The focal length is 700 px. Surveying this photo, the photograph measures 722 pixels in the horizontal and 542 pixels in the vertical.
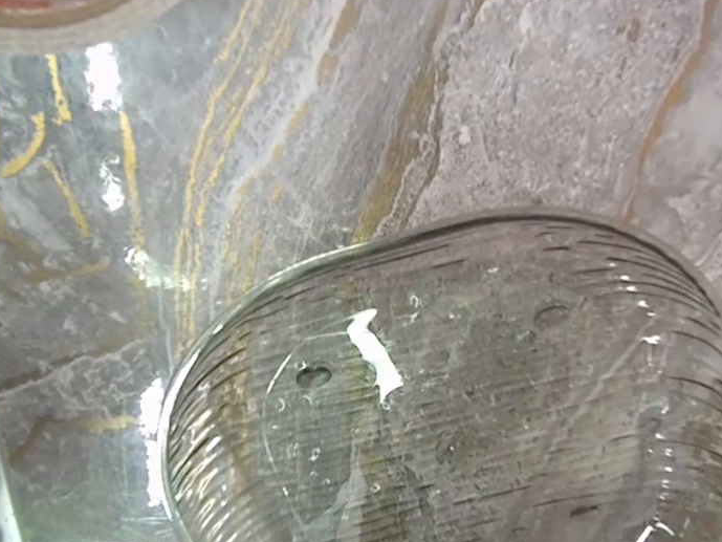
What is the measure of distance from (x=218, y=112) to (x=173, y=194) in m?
0.021

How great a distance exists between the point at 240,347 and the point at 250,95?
0.195 ft

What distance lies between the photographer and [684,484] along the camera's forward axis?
20.1cm

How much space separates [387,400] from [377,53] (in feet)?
0.277

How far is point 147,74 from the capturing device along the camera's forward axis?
154mm

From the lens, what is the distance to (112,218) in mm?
167

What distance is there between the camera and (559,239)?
0.169 metres

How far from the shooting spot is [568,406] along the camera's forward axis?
0.620ft

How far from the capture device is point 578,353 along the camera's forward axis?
0.182 metres

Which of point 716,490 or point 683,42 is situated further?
point 716,490

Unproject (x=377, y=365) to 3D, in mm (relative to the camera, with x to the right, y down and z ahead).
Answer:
(5, 23, 184)

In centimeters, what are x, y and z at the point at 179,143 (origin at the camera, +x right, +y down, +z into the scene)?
(-3.9, -2.6, 16.0)

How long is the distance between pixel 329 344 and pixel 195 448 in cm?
4.8

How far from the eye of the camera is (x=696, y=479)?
20.0 centimetres

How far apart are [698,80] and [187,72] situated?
11.1 cm

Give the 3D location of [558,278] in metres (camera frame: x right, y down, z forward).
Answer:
(0.050, 0.002, 0.173)

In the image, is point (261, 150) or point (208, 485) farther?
point (208, 485)

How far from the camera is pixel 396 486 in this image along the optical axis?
201mm

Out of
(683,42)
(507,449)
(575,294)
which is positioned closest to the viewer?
(683,42)

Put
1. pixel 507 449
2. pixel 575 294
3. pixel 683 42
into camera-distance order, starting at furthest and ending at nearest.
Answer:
pixel 507 449 > pixel 575 294 > pixel 683 42

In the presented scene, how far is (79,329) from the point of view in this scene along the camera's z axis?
0.180 m

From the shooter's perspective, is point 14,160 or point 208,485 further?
point 208,485
